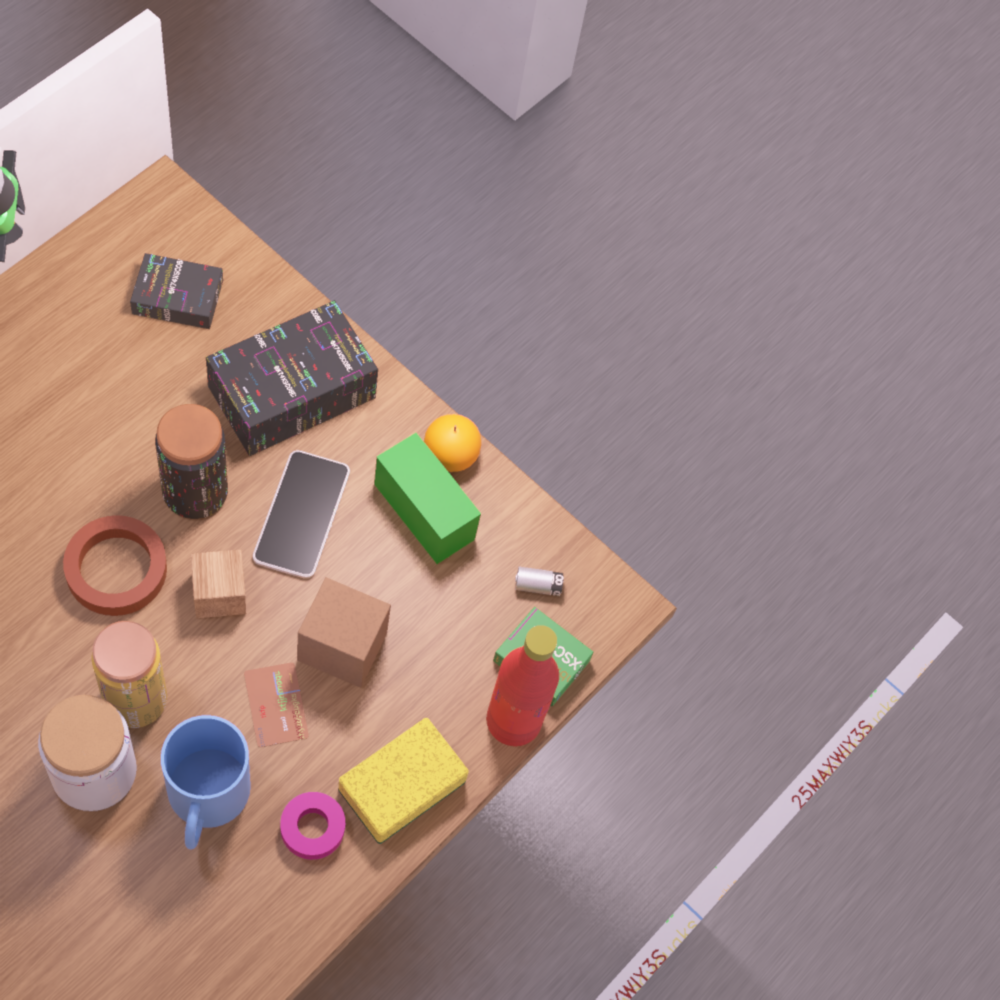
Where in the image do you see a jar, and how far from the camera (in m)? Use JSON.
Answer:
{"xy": [192, 461], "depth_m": 1.847}

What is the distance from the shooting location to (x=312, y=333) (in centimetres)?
200.9

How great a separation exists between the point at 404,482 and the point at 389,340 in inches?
44.04

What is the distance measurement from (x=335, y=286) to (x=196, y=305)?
40.17 inches

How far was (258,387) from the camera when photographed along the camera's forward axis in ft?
6.468

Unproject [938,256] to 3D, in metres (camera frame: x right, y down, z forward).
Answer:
(0.790, -0.438, 3.225)

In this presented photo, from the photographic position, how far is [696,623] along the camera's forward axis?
9.380ft

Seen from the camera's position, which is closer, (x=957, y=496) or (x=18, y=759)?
(x=18, y=759)

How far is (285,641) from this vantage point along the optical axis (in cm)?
191.8

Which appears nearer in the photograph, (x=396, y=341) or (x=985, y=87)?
(x=396, y=341)

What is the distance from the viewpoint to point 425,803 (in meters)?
1.820

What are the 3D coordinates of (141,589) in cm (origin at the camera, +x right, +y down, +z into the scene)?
(-38.1, 9.5, 190.1)

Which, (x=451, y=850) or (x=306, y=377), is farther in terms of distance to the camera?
(x=451, y=850)

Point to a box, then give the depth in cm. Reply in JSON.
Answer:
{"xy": [343, 632], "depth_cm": 184.3}

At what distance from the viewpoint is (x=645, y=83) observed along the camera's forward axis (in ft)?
10.917

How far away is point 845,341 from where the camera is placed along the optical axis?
3124 mm

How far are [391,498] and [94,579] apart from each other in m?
0.333

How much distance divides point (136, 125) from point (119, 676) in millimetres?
703

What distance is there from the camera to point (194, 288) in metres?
2.064
